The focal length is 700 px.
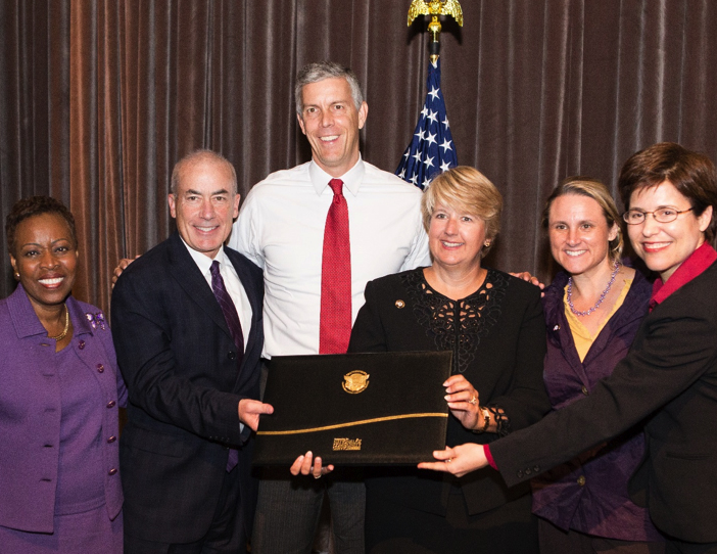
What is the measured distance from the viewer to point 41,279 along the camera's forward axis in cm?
230

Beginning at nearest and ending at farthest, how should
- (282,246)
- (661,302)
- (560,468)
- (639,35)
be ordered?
1. (661,302)
2. (560,468)
3. (282,246)
4. (639,35)

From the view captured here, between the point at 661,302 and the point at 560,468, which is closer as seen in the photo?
the point at 661,302

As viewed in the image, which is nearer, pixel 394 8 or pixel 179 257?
pixel 179 257

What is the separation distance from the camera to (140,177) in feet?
14.8

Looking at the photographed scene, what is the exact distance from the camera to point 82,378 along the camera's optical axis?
2.32 m

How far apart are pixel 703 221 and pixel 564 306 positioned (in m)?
0.62

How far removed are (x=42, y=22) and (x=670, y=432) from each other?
4.67 meters

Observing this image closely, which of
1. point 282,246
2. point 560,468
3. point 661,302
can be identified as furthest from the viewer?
point 282,246

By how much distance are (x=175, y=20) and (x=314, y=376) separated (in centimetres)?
318

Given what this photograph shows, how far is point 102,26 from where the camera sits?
4.58 metres

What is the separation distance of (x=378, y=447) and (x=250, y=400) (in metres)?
0.48

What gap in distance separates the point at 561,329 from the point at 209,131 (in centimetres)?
282

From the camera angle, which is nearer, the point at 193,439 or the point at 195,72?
the point at 193,439

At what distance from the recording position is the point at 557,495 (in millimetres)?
2291

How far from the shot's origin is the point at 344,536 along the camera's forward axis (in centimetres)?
259

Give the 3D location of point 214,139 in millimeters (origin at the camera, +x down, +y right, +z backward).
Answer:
(-859, -897, -4363)

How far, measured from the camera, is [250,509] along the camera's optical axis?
8.49ft

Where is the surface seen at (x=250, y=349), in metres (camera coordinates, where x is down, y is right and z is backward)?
(0.26, -0.39, -2.56)

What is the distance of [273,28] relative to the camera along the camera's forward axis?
167 inches

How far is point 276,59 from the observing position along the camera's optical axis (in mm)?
4261

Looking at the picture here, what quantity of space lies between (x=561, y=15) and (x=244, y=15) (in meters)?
1.88

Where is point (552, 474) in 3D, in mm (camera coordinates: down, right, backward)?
(661, 647, -2331)
